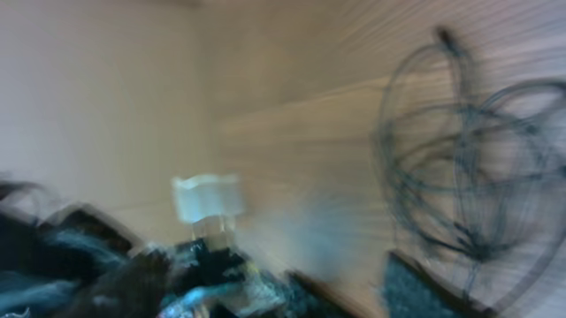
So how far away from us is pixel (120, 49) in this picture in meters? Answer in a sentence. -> The depth is 0.831 m.
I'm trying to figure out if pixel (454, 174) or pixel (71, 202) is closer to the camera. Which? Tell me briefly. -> Pixel (454, 174).
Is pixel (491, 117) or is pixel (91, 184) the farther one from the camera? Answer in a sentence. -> Pixel (91, 184) lies farther out.
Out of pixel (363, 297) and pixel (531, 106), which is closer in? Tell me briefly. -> Pixel (531, 106), by the look of it.
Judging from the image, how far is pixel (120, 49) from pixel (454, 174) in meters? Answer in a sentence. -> They're about 0.902 m apart.
